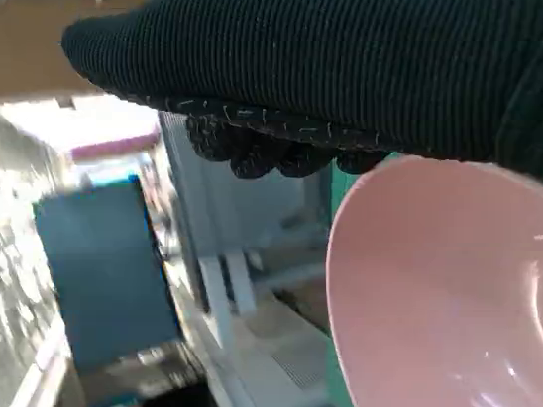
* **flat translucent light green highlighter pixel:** Flat translucent light green highlighter not visible
* **the spot at (x=361, y=343) to the bowl at (x=463, y=314) straight line:** 51 mm
